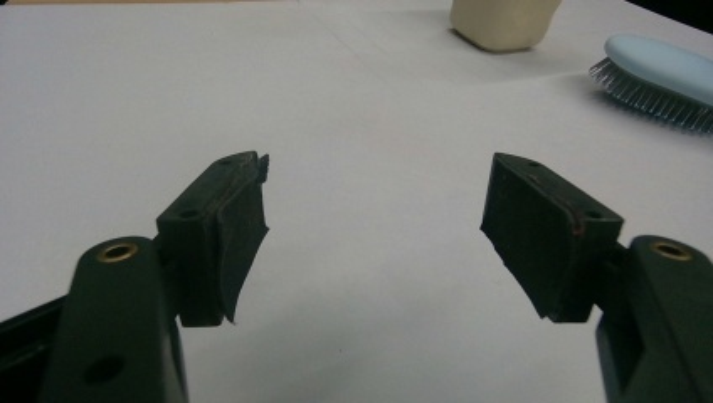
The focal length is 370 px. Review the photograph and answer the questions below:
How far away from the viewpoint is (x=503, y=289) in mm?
159

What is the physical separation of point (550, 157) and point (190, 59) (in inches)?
10.67

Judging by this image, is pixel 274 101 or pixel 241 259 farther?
pixel 274 101

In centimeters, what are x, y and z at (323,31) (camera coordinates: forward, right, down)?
(35.2, -3.0, -16.5)

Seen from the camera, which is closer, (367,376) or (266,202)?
(367,376)

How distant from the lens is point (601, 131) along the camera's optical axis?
27.1cm

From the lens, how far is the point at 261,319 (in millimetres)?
137

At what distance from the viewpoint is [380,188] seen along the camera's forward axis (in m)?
0.198

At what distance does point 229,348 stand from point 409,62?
0.275m

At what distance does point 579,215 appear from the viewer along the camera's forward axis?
0.246 feet

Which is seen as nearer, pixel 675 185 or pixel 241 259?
pixel 241 259

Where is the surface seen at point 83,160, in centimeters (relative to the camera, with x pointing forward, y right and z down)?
(18.6, -14.0, -2.1)

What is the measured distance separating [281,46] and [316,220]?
0.208 meters

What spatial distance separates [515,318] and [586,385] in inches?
1.26

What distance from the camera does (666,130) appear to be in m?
0.284

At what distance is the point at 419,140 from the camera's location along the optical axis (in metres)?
0.236

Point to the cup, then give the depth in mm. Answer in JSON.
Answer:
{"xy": [505, 20], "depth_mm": 330}

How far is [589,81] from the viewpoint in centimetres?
33.7
